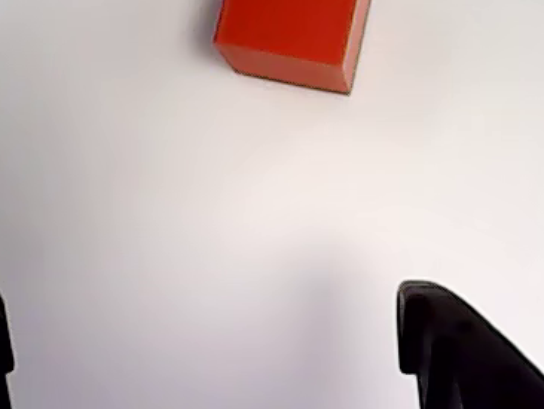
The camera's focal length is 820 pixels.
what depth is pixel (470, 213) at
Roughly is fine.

14 centimeters

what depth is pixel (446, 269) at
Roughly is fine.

14 centimeters

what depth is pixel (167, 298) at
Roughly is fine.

15 centimeters

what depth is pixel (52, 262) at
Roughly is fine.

15 centimeters

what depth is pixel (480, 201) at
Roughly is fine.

14 centimeters

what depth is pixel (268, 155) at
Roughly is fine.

15 centimeters

